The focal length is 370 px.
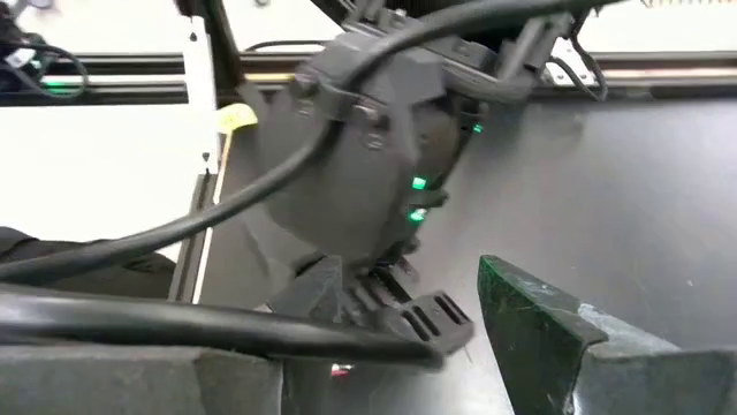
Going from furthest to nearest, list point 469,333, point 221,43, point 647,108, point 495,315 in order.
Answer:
1. point 647,108
2. point 221,43
3. point 469,333
4. point 495,315

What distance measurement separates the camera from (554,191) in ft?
1.27

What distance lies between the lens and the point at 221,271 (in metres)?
0.33

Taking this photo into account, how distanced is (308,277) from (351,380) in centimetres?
22.3

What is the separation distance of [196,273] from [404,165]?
27.5 cm

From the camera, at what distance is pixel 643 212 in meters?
0.38

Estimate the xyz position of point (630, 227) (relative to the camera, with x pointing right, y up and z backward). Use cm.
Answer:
(25.4, -1.8, -36.5)

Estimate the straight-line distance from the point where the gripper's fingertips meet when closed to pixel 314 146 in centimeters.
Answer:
5.4

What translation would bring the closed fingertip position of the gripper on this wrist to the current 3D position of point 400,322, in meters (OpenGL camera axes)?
(0.004, -0.043, -0.096)

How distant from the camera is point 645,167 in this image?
1.344 ft

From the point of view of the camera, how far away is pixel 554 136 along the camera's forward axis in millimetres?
432

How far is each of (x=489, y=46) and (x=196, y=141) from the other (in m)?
0.32

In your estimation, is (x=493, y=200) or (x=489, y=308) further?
(x=493, y=200)

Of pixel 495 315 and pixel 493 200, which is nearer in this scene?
pixel 495 315

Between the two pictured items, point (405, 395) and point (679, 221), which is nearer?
point (405, 395)

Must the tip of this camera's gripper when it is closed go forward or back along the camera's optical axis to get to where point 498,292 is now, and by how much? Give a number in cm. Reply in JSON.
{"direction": "back", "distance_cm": 2.0}

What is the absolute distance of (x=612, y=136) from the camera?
0.43 m

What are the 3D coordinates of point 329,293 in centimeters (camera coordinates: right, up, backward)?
(-1.0, -1.8, -8.2)

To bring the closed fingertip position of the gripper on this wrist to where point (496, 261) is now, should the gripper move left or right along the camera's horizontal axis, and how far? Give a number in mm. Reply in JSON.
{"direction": "right", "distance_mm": 23}

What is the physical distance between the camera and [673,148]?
0.43m

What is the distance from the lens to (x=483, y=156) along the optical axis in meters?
0.41

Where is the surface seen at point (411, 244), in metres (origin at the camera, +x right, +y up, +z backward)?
(0.024, -0.023, -0.241)

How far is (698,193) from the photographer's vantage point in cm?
39.2

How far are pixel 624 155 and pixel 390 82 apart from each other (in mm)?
413

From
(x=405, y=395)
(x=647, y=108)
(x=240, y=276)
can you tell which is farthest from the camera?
(x=647, y=108)

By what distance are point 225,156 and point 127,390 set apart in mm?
399

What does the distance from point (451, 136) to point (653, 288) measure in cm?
29.9
